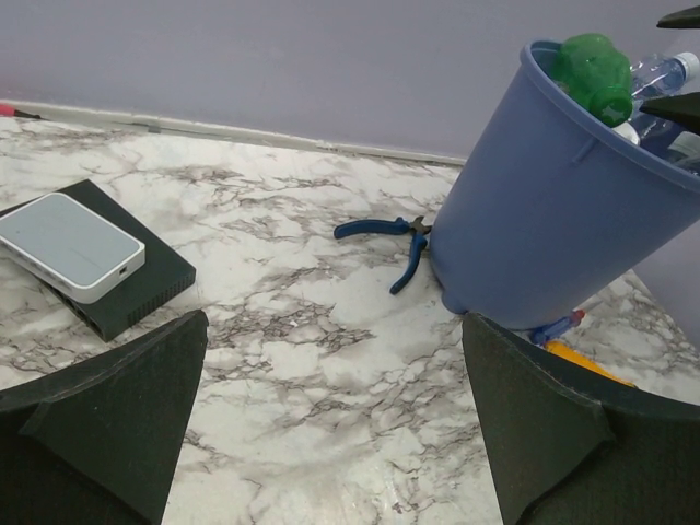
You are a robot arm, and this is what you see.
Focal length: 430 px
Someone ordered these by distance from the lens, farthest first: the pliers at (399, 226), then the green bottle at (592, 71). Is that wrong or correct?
Correct.

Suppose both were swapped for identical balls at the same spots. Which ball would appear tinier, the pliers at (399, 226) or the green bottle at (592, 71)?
The pliers.

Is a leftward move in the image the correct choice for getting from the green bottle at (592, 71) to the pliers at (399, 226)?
Yes.

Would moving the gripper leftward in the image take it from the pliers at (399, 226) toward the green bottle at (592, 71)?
No.

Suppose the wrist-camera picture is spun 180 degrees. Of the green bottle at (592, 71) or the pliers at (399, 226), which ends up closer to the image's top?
The pliers.

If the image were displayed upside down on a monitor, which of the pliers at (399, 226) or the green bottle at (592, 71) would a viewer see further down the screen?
The green bottle.

